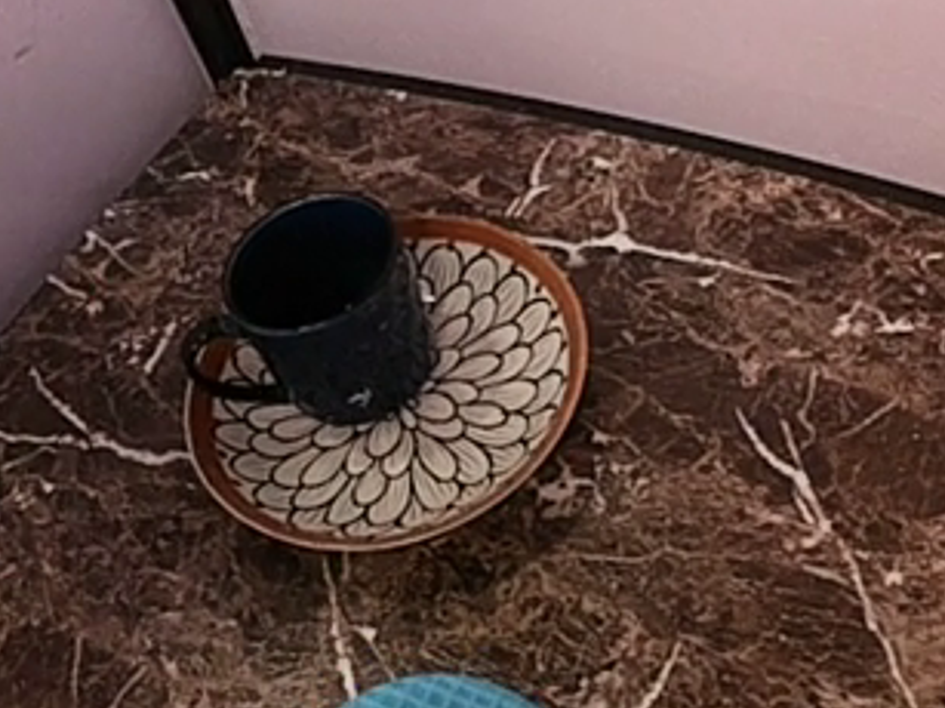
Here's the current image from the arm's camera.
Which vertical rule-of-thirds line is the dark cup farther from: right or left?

right

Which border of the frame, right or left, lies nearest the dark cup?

left

